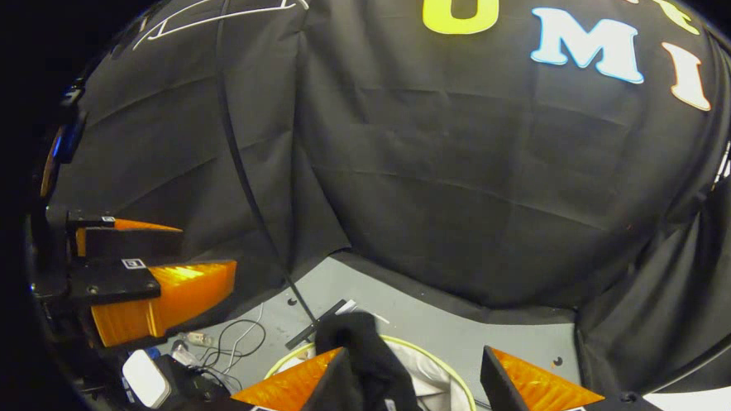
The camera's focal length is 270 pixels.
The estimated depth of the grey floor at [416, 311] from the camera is 0.913 m.
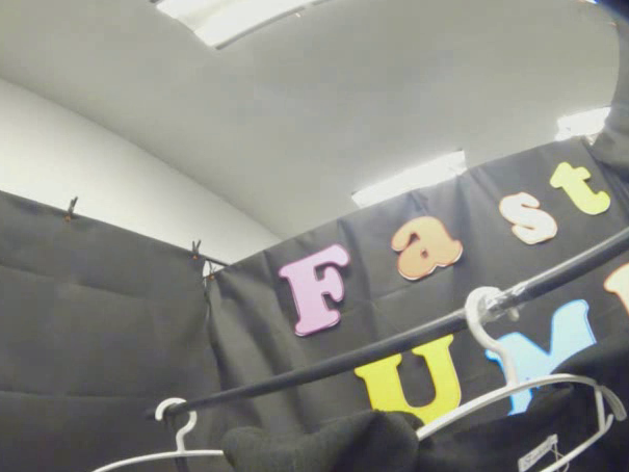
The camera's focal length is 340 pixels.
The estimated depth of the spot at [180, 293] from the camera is 1.212 m.
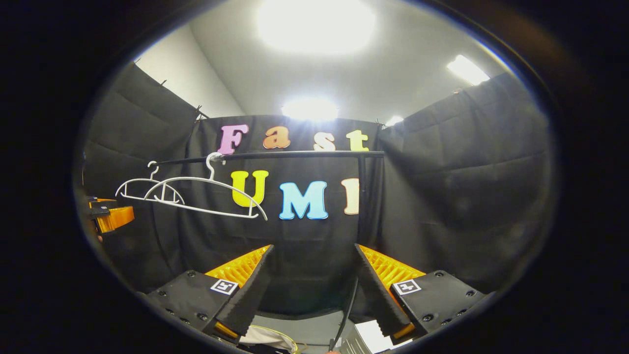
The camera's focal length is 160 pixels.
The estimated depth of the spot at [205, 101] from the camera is 1.679 m.
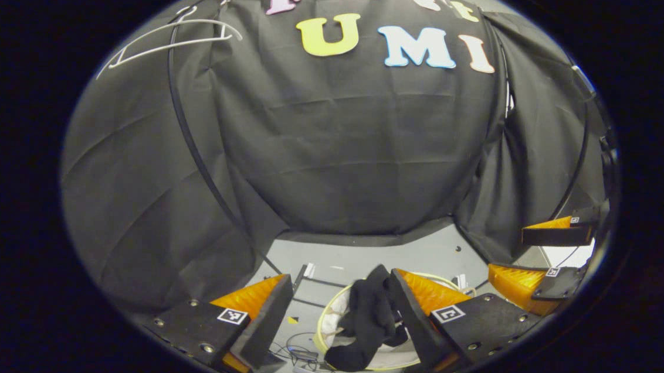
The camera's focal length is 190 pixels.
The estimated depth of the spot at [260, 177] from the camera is 0.907 m.
